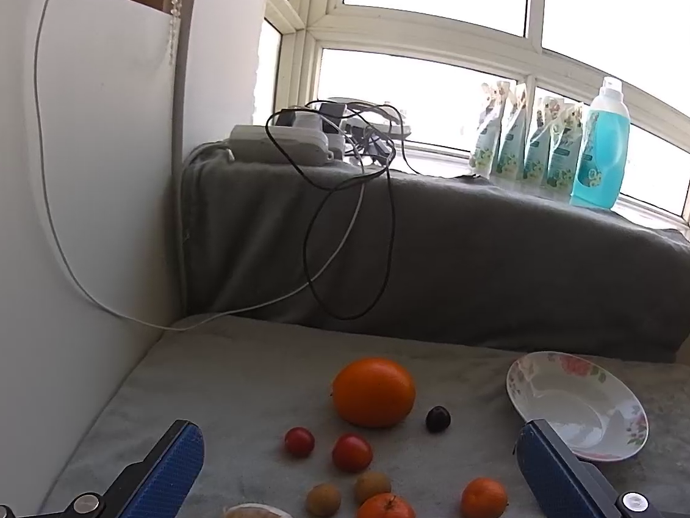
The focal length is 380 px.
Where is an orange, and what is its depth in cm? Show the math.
Pixel: (373, 391)
Edges: (332, 392), (415, 392)
Size in the image = 415 - 332 = 83 px
Physical size ~ 7.5 cm
Distance = focal length * physical size / size in the image = 380 * 7.5 / 83 = 34.3 cm
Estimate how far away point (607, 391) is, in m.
0.378
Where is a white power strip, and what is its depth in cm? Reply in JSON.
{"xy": [308, 148], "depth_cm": 41.9}
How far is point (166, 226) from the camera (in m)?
0.413
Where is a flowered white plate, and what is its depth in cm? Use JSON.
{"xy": [589, 408], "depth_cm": 37.5}
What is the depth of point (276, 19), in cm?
71.9
